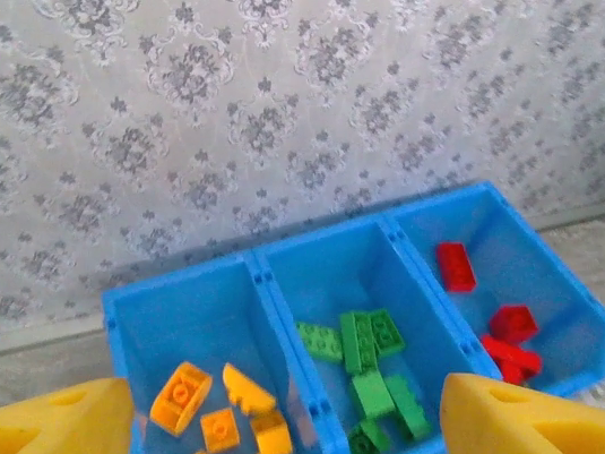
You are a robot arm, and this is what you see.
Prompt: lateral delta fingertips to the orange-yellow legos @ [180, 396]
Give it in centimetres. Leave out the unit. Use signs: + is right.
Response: -10.1

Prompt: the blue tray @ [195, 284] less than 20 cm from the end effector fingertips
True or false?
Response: False

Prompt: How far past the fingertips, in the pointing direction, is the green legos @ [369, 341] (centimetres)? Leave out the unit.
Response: 31.9

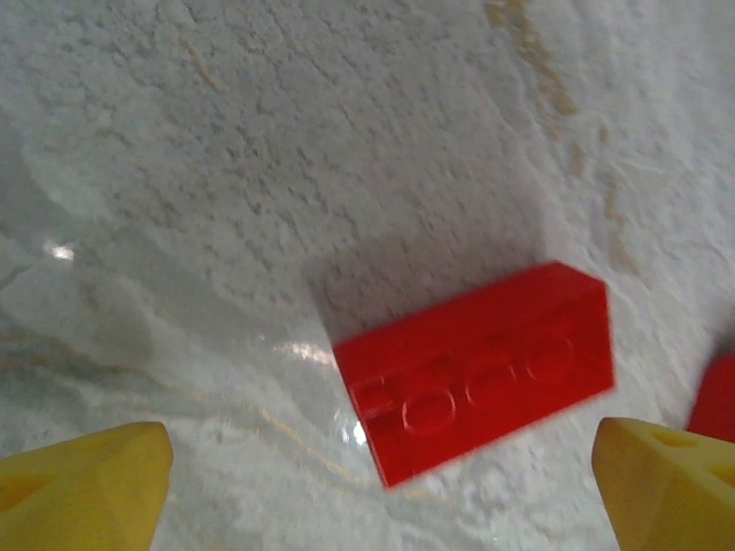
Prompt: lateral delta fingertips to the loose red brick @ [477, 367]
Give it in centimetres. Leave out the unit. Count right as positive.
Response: 2.2

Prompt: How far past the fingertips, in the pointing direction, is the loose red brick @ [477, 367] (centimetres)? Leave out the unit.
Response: 1.6

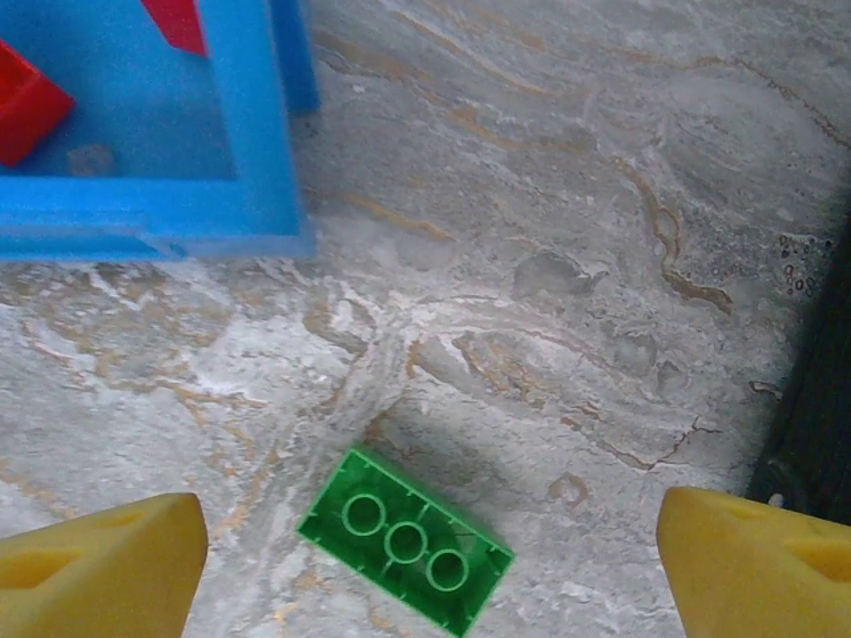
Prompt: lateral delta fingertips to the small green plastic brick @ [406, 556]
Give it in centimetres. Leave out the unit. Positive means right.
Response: -0.8

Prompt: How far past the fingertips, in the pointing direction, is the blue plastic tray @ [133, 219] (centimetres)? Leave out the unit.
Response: 5.9

